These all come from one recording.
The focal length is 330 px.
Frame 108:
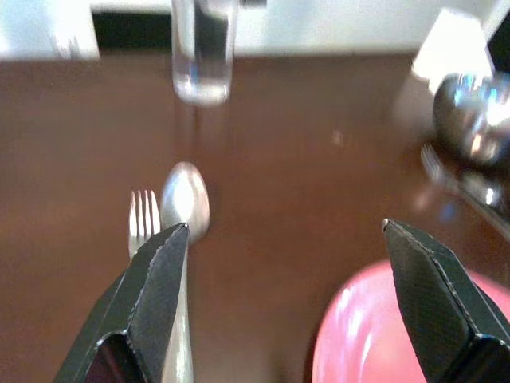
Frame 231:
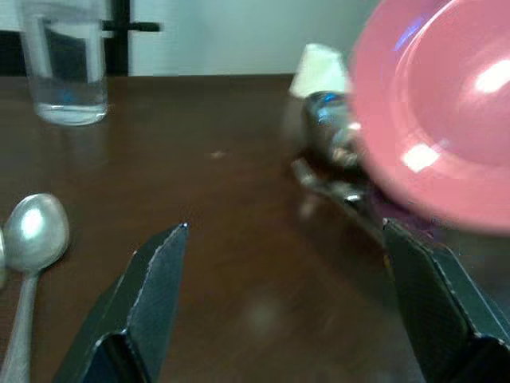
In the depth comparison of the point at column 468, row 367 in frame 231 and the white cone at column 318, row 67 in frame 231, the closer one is the point at column 468, row 367 in frame 231.
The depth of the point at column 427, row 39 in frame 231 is 26.6 centimeters.
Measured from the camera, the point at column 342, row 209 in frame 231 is 40.1 centimeters away.
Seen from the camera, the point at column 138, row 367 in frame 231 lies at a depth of 6.6 centimeters.
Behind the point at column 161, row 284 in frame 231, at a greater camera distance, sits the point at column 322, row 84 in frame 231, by 55.1 centimeters.
